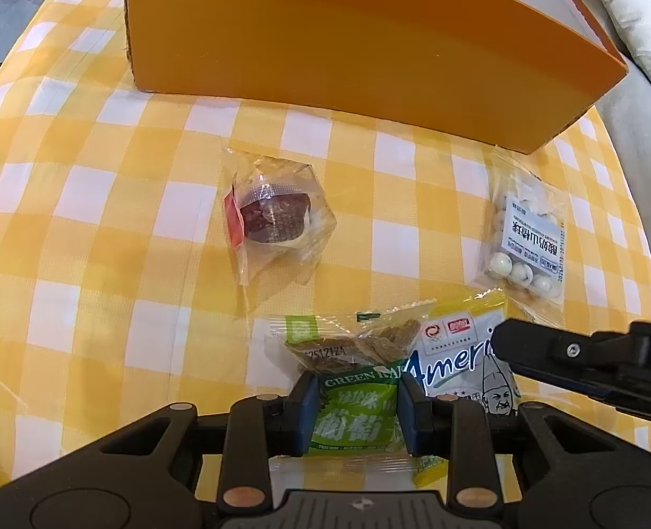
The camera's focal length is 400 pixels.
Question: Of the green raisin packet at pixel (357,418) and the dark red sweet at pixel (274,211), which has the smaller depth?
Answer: the green raisin packet

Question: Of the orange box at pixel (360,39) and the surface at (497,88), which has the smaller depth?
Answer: the orange box at pixel (360,39)

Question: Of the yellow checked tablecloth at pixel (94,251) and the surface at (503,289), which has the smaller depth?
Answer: the yellow checked tablecloth at pixel (94,251)

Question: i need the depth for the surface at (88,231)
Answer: about 17.0 cm

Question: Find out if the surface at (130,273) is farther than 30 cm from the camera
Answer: no

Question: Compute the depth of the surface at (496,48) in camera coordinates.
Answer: about 17.9 cm

